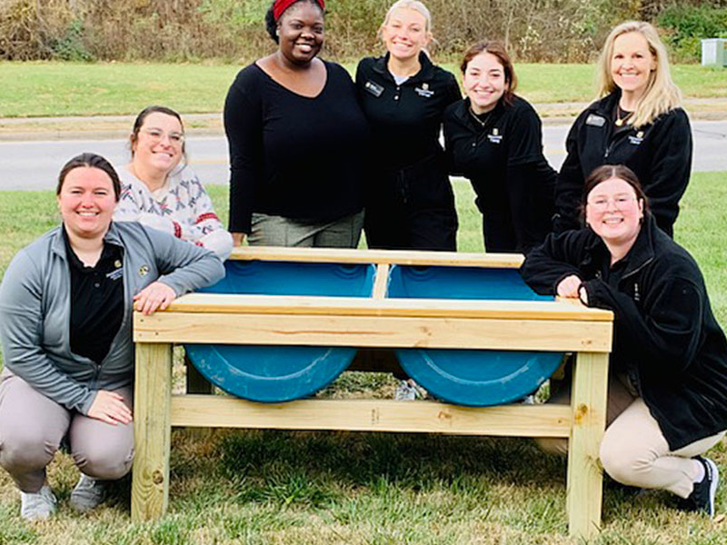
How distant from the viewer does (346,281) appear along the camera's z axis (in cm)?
475

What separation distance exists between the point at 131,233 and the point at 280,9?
4.44 feet

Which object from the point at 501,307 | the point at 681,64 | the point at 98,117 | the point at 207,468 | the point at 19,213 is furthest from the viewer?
the point at 681,64

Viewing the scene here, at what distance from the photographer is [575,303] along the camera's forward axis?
3.73 m

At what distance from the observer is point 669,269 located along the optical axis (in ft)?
11.6

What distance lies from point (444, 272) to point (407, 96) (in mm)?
787

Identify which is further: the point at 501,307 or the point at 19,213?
the point at 19,213

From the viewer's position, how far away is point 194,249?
3.97 metres

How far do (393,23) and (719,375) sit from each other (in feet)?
6.62

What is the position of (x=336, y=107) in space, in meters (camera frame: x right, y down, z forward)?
(-0.12, -0.71, 4.68)

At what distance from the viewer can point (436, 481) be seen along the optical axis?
4.03 meters

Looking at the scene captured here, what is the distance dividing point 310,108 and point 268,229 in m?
0.60

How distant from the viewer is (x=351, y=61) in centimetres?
2636

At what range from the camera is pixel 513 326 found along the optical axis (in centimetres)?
352

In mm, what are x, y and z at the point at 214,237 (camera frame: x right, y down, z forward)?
(-584, -137, 4242)

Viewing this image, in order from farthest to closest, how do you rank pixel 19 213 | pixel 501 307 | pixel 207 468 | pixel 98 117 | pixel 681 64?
pixel 681 64
pixel 98 117
pixel 19 213
pixel 207 468
pixel 501 307

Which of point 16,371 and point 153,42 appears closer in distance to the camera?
point 16,371

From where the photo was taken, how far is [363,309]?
11.5 feet

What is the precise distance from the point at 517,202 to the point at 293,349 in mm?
1506

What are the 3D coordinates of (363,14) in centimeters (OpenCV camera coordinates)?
(1, -690, 2889)

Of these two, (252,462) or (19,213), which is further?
(19,213)

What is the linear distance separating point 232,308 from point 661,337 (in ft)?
4.57

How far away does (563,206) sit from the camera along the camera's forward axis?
175 inches
